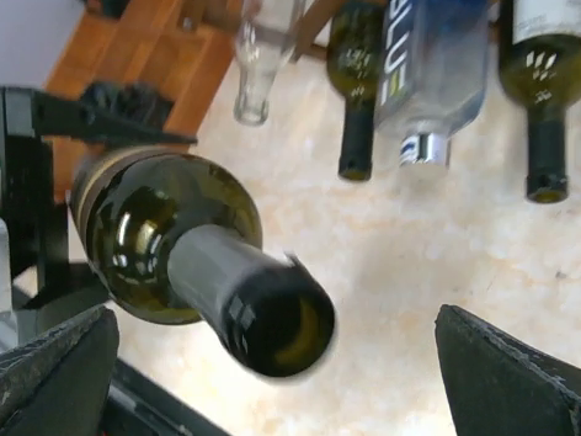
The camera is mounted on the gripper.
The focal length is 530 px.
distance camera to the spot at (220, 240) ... 6.4 in.
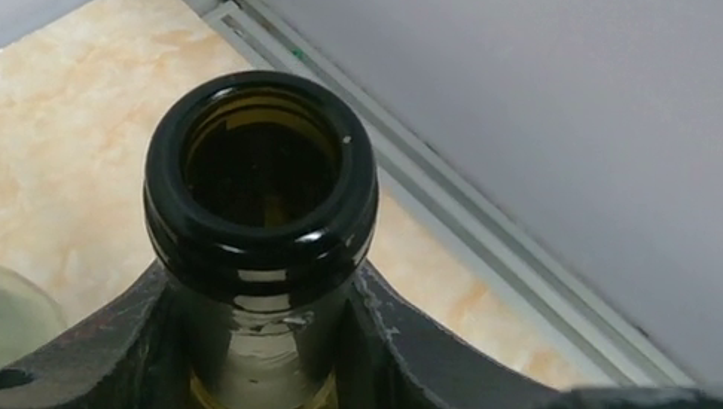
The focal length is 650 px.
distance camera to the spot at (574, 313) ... 16.2 in.
